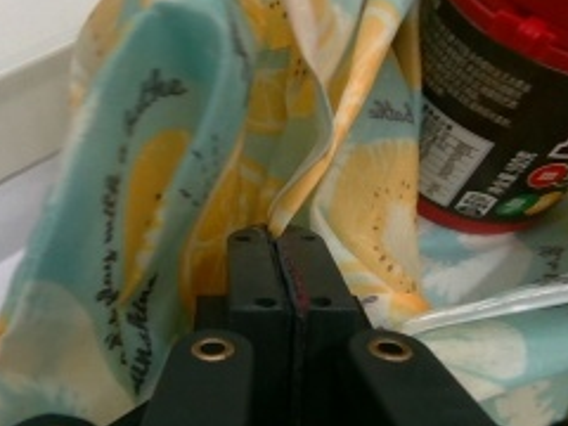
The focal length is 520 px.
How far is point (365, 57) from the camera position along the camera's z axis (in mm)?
105

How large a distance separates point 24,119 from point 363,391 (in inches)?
4.47

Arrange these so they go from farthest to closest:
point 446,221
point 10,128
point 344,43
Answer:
1. point 446,221
2. point 10,128
3. point 344,43

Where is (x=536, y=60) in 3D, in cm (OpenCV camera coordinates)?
(5.1, -3.1, 11.3)

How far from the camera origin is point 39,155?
144mm

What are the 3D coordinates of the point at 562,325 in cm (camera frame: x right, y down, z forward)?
(4.9, 2.0, 9.7)

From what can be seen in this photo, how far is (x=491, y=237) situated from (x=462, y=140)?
3.9cm

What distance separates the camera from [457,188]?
145mm

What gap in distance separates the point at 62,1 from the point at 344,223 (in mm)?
149

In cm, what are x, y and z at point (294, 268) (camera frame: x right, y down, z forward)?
(0.2, 0.9, 8.6)

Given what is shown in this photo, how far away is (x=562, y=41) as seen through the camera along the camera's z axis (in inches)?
4.33

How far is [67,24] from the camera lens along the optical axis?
0.603 feet

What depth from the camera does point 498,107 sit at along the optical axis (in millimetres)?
124

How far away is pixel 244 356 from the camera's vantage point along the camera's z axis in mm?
65

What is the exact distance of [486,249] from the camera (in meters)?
0.157

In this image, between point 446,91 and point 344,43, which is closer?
point 344,43

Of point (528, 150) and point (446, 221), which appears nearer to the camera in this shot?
point (528, 150)

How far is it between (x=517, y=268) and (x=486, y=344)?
0.221 ft

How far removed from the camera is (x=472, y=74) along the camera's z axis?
12.3cm

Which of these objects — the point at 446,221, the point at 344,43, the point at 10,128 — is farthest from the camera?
the point at 446,221

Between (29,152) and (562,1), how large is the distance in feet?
0.430

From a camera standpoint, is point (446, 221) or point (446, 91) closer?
point (446, 91)

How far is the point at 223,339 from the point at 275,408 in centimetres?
1.5
